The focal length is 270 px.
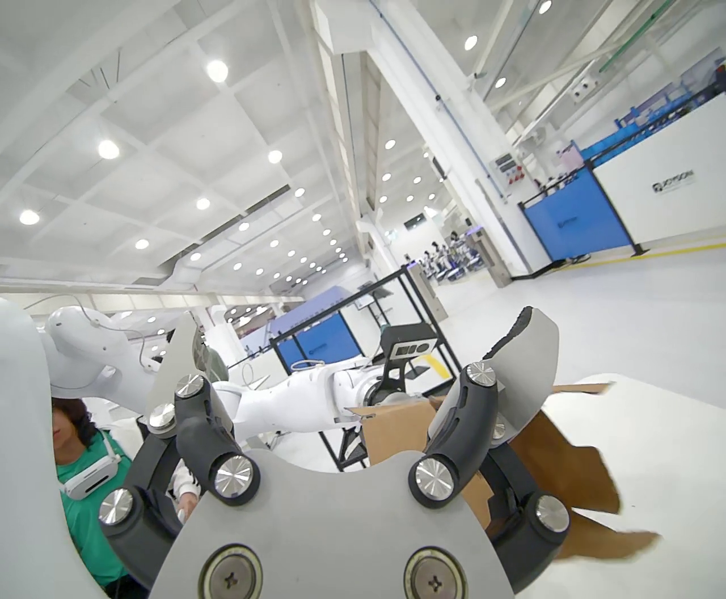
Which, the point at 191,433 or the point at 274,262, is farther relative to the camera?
the point at 274,262

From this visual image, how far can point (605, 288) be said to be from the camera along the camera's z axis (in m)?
2.381

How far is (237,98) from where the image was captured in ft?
10.446

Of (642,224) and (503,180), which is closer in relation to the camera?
(642,224)

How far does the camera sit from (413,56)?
3.048 metres

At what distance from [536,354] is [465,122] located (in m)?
3.888

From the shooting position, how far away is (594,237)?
3045 mm

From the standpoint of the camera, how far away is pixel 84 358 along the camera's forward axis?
1.330 ft

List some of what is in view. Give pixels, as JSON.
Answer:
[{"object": "carton", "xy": [566, 472]}]

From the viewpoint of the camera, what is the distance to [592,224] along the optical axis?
297.6 centimetres

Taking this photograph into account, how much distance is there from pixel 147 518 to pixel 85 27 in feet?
11.095

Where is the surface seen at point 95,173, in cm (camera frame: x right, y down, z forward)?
(-273.9, -126.7, 289.8)

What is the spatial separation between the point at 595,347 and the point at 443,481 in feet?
7.917

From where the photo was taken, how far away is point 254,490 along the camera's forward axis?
57 millimetres

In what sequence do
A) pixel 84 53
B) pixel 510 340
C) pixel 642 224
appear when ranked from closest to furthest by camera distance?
pixel 510 340
pixel 84 53
pixel 642 224

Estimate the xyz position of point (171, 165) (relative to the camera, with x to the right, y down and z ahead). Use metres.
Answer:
(-2.176, -1.522, 3.357)

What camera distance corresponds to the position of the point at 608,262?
2.874 meters

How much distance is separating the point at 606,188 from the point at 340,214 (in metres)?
4.714
